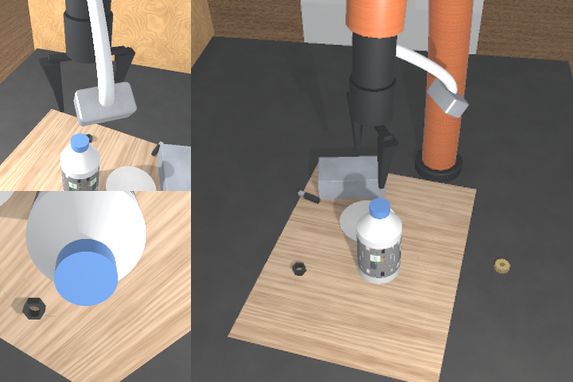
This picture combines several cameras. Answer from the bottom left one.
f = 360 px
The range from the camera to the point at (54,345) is 0.378 meters.
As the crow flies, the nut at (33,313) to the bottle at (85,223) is 0.189 meters.
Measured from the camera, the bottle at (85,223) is 0.177 meters away.
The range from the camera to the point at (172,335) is 0.374 meters.
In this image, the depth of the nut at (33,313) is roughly 0.348 meters.
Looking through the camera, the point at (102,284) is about 0.170 meters away.
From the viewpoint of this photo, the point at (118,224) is 0.183 meters away.
